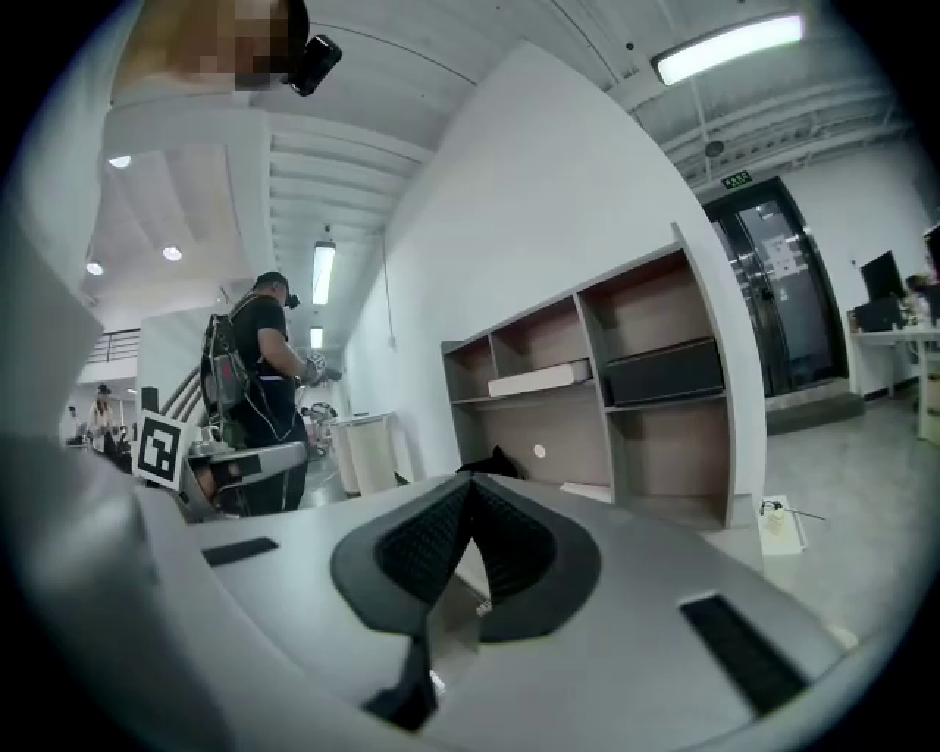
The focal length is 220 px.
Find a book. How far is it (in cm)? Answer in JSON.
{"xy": [539, 378], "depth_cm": 51.5}
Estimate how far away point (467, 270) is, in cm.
101.6
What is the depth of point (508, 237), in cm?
79.6
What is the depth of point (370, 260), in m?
2.503
